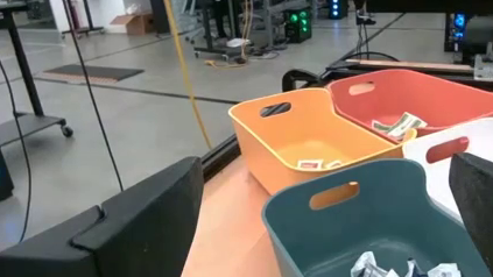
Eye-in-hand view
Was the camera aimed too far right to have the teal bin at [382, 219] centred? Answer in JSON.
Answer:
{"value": "no"}
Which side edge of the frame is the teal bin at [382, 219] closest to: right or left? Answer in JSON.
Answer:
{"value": "right"}
